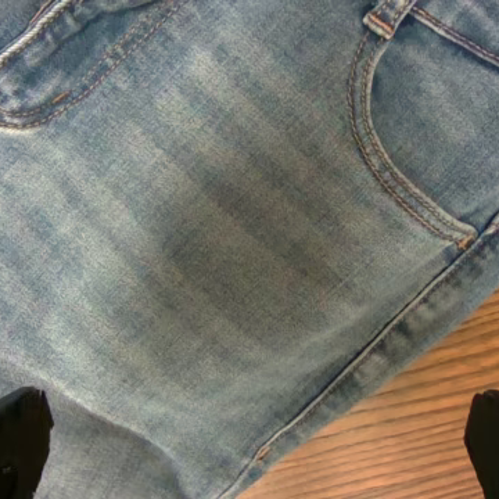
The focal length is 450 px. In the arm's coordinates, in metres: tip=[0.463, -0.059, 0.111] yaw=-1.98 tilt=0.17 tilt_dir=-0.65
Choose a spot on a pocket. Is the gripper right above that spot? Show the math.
Pocket: at (470, 125)
Spot straight below the gripper: (248, 260)
Gap right in the picture ≈ 0.095 m
Gap up in the picture ≈ 0.060 m
Picture right, in the arm's axes = (cos(yaw), sin(yaw)) = (cos(-1.98), sin(-1.98)) = (-0.398, -0.917)
Picture up, in the arm's axes = (-sin(yaw), cos(yaw)) = (0.917, -0.398)
Move = gap right * picture right + gap up * picture up = 0.095 * (-0.398, -0.917) + 0.060 * (0.917, -0.398) = (0.017, -0.111) m
New position = tip + move = (0.463, -0.059) + (0.017, -0.111) = (0.480, -0.170) m
Distance to move = sqrt(0.017^2 + (-0.111)^2) = 0.112 m
Lined up (within 0.02 m)? 0.112 >= 0.02, so no
